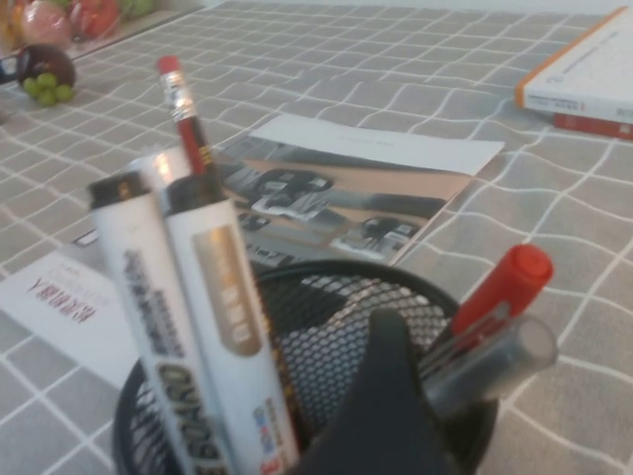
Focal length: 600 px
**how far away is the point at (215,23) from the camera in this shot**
About 0.878 meters.

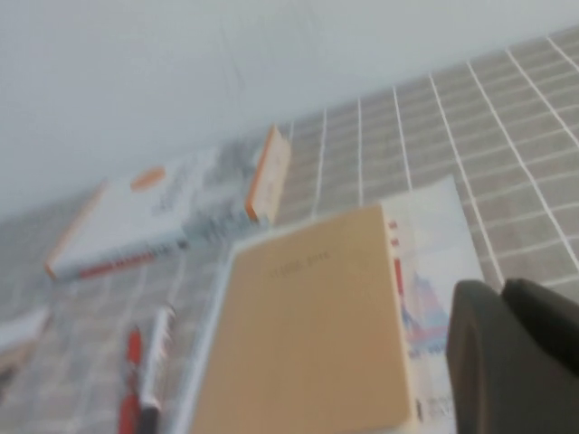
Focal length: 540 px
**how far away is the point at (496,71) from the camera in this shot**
About 0.640 meters.

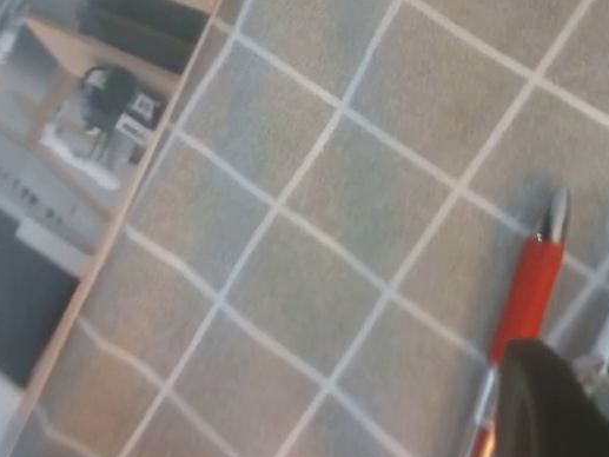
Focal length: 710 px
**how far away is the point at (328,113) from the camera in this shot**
About 0.234 meters.

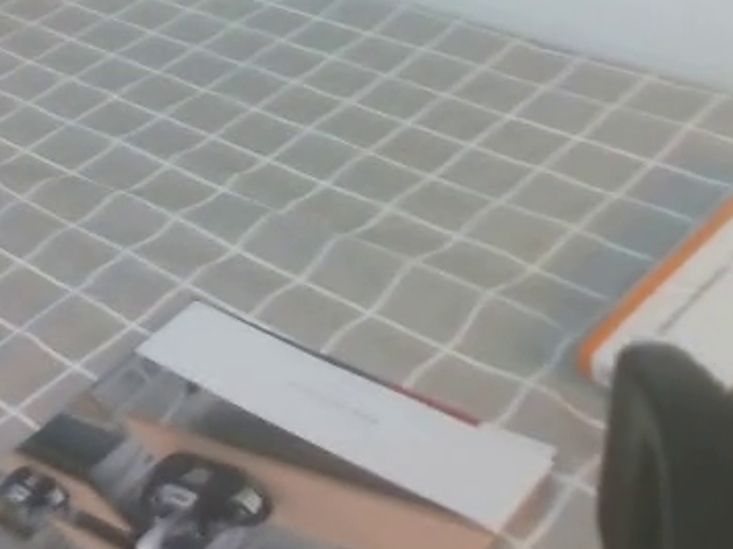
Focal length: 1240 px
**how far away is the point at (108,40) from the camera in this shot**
About 0.883 meters.

